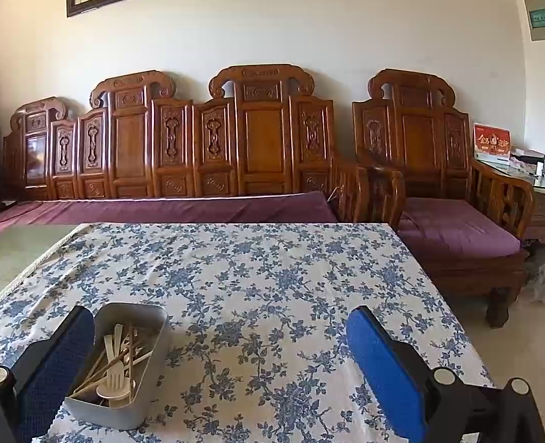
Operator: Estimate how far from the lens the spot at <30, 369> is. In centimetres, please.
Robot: 6.1 centimetres.
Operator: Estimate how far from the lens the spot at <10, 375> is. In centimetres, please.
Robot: 5.4 centimetres.
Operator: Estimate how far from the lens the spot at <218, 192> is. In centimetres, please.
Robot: 152.4 centimetres.
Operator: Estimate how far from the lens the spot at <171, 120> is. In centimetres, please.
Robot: 147.7 centimetres.
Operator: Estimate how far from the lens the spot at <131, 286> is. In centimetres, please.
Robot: 58.5 centimetres.
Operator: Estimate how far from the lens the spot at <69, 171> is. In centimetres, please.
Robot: 151.9 centimetres.
